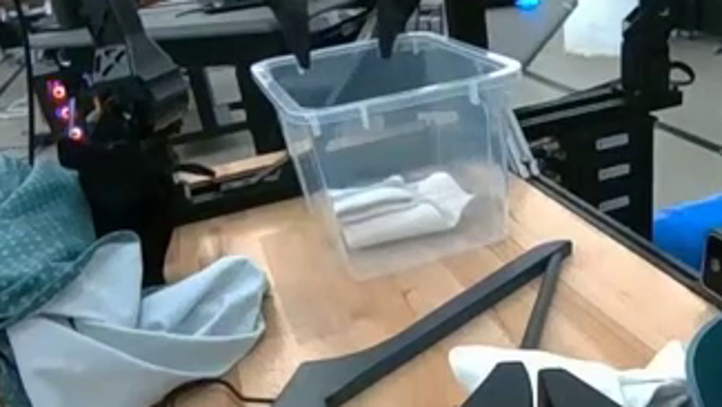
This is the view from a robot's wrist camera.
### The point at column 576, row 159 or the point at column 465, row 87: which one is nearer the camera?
point at column 465, row 87

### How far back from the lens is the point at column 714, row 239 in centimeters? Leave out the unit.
47.9

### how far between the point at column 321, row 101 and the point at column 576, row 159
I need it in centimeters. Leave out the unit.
36.9

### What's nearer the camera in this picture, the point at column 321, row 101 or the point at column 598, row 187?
point at column 321, row 101

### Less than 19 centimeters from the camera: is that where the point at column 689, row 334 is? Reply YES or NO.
NO

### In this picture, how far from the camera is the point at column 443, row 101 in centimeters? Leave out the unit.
55.5

